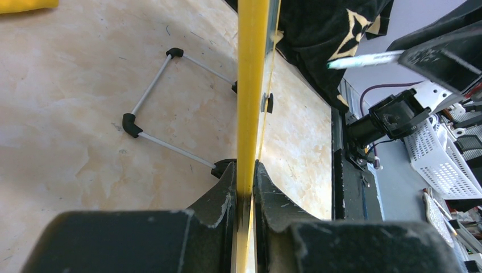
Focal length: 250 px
(1) how far is the white marker off the gripper centerline, left or right (m)?
Solution: 0.123 metres right.
(2) How far forward, along the gripper's axis, is the white marker from the tips of the jaws (m)?
Solution: Around 0.111 metres.
